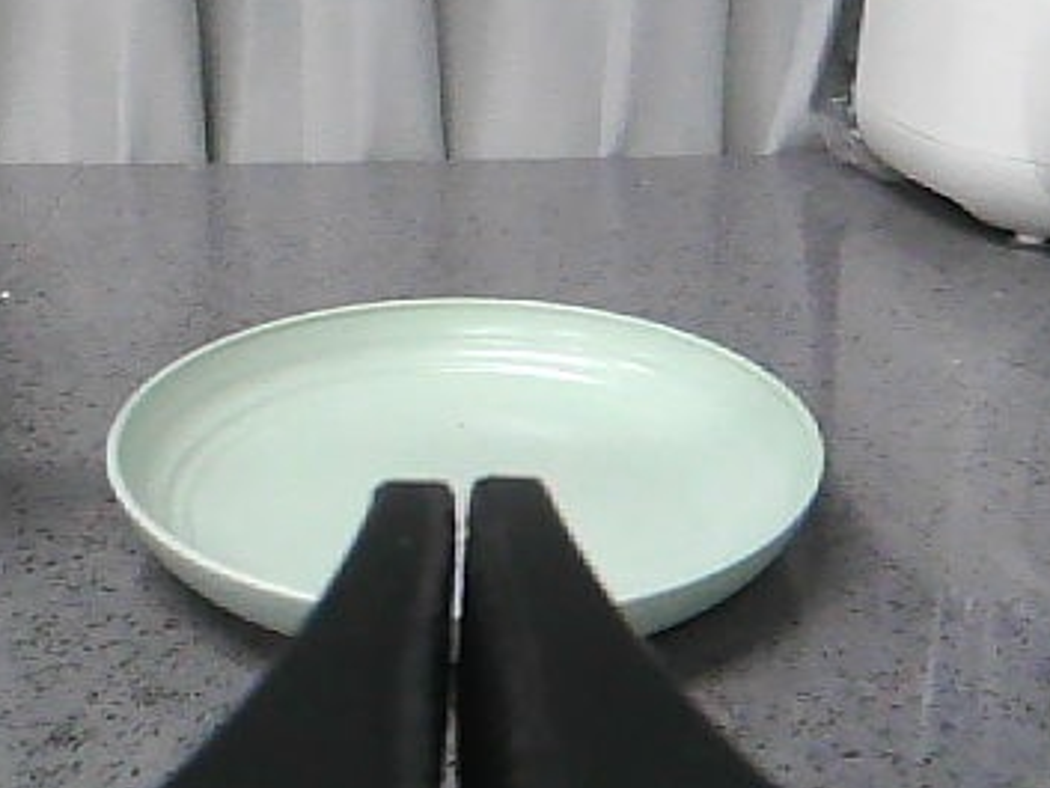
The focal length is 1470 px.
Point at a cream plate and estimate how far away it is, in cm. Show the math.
Position in the image: (673, 450)
Opposite edges: (108, 466), (822, 466)
Span in the image = 822 - 108 = 714 px
Actual span: about 18.7 cm
Distance from the camera = focal length * actual span / span in the image = 1470 * 18.7 / 714 = 38.5 cm
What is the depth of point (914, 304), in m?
0.582
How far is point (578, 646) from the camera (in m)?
0.090
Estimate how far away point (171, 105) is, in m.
0.773
